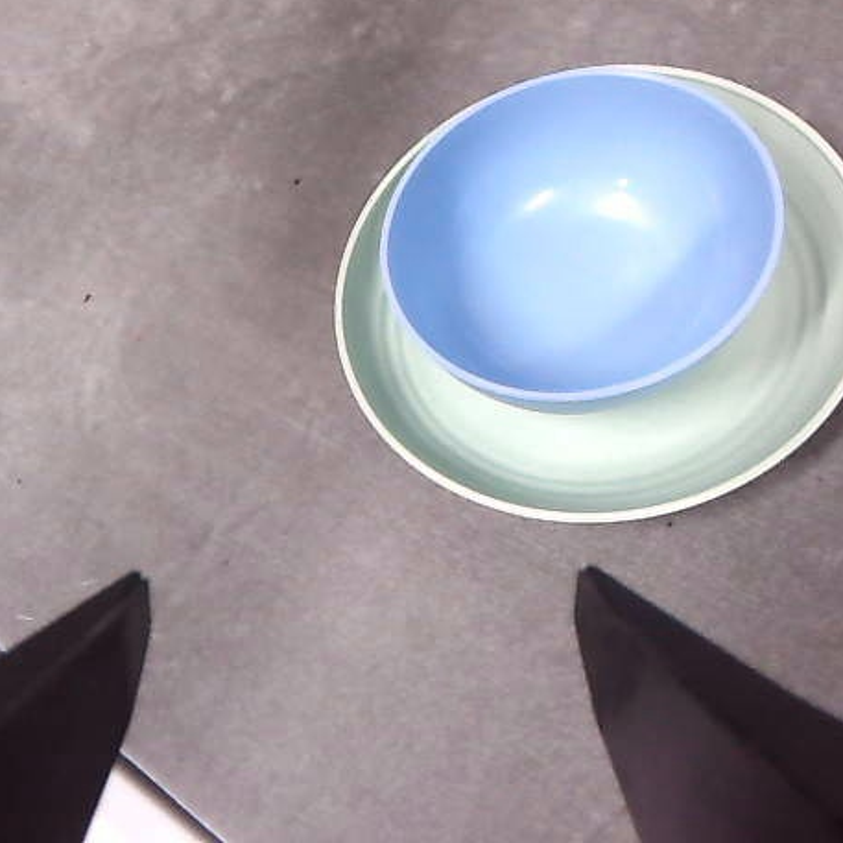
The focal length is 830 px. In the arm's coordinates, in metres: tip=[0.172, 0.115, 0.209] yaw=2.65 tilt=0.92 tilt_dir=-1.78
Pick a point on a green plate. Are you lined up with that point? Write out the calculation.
Green plate: pixel (664, 451)
Spot straight below the gripper: (550, 742)
Gap right in the image: about 0.053 m
Gap up in the image: about 0.098 m
Image right, in the arm's axes = (cos(yaw), sin(yaw)) = (cos(2.65), sin(2.65)) = (-0.882, 0.472)
Image up, in the arm's axes = (-sin(yaw), cos(yaw)) = (-0.472, -0.882)
Move = gap right * image right + gap up * image up = 0.053 * (-0.882, 0.472) + 0.098 * (-0.472, -0.882) = (-0.093, -0.061) m
Goal = tip + move = (0.172, 0.115) + (-0.093, -0.061) = (0.079, 0.054) m
Distance to move = sqrt((-0.093)^2 + (-0.061)^2) = 0.111 m
Lined up (within 0.02 m)? 0.111 >= 0.02, so no
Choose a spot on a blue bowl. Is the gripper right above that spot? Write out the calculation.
Blue bowl: pixel (581, 229)
Spot straight below the gripper: (550, 742)
Gap right in the image: about 0.036 m
Gap up in the image: about 0.204 m
Image right, in the arm's axes = (cos(yaw), sin(yaw)) = (cos(2.65), sin(2.65)) = (-0.882, 0.472)
Image up, in the arm's axes = (-sin(yaw), cos(yaw)) = (-0.472, -0.882)
Move = gap right * image right + gap up * image up = 0.036 * (-0.882, 0.472) + 0.204 * (-0.472, -0.882) = (-0.128, -0.163) m
Goal = tip + move = (0.172, 0.115) + (-0.128, -0.163) = (0.044, -0.048) m
Distance to move = sqrt((-0.128)^2 + (-0.163)^2) = 0.207 m
Lined up (within 0.02 m)? 0.207 >= 0.02, so no
